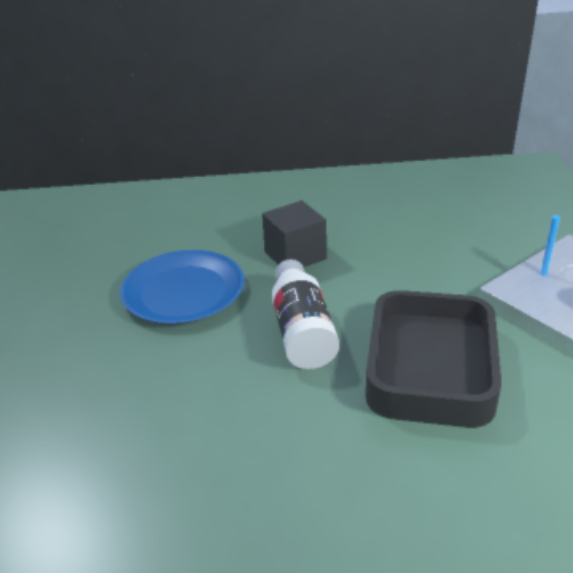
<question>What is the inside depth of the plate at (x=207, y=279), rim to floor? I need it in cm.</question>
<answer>About 0.9 centimeters.</answer>
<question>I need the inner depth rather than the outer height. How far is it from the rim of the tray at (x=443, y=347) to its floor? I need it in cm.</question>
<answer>About 2.4 centimeters.</answer>
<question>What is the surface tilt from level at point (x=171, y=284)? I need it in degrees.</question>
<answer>About 0 deg.</answer>
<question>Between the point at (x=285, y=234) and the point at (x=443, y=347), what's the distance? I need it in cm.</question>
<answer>About 20.1 centimeters.</answer>
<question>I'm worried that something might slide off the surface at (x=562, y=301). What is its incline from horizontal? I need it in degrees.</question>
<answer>About 0 deg.</answer>
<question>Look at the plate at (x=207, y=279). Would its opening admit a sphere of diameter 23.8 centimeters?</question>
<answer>No.</answer>
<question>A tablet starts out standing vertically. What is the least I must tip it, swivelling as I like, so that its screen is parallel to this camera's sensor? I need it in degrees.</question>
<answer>About 36 deg.</answer>
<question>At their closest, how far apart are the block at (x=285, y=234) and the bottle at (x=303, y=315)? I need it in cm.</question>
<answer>About 3.1 centimeters.</answer>
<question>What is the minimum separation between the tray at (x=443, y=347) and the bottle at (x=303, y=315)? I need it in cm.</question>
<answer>About 2.7 centimeters.</answer>
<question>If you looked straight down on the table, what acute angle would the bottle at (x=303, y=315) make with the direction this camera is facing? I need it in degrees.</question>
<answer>About 8 deg.</answer>
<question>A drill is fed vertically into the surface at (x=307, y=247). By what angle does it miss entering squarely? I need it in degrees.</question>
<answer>About 90 deg.</answer>
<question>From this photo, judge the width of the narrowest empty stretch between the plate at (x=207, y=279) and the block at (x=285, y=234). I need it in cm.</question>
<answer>About 4.4 centimeters.</answer>
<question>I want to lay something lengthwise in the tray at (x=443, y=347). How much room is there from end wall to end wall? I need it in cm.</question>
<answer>About 12.5 centimeters.</answer>
